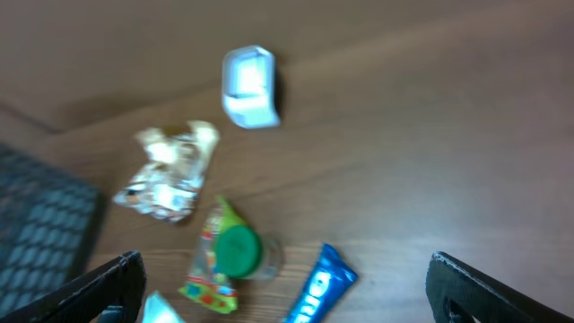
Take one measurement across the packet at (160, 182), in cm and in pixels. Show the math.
Real size ≈ 17.5 cm
Edges: (149, 214), (179, 131)
Size in pixels = √((179 - 149)² + (214 - 131)²) = 88 px
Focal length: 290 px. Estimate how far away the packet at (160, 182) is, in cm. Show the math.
Distance = focal length × real size / size in pixels = 290 × 17.5 / 88 = 57.7 cm
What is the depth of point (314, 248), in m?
0.42
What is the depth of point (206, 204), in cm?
53.9
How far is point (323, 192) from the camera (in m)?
0.45
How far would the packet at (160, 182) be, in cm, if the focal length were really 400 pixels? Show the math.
Distance = focal length × real size / size in pixels = 400 × 17.5 / 88 = 79.5 cm
